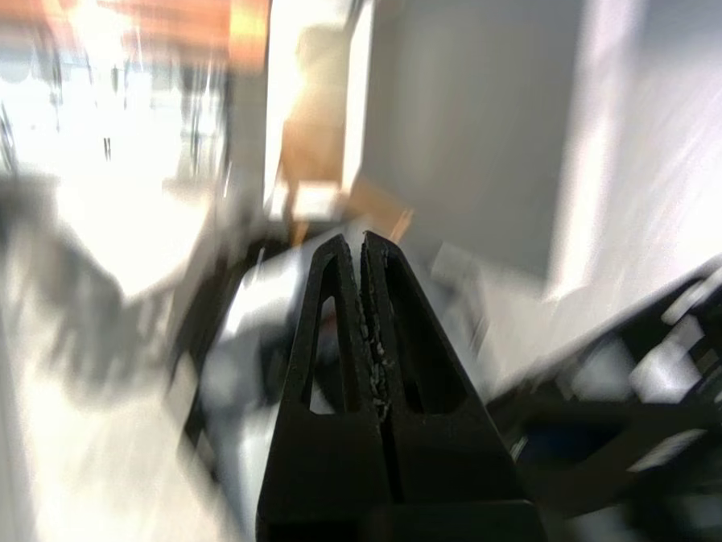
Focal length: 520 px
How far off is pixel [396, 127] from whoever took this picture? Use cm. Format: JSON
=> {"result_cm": 43.8}
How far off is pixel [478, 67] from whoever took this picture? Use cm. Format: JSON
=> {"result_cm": 34.7}
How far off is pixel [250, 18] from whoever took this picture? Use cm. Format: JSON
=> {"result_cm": 40.7}
